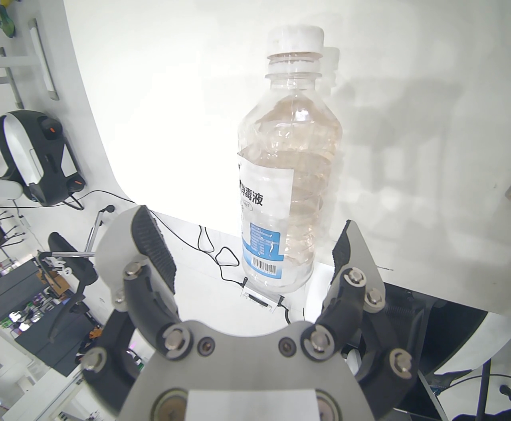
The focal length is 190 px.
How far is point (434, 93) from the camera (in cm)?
10.5
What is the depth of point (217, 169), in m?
0.202
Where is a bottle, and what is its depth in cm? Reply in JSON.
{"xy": [290, 135], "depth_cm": 9.6}
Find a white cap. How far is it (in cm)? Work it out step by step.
Position in the image: (290, 38)
Opposite edges: (268, 42), (323, 38)
Apparent size = √((323 − 268)² + (42 − 38)²) = 55 px
Real size ≈ 2.5 cm
Depth = focal length × real size / apparent size = 190 × 2.5 / 55 = 8.6 cm
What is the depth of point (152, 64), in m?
0.172
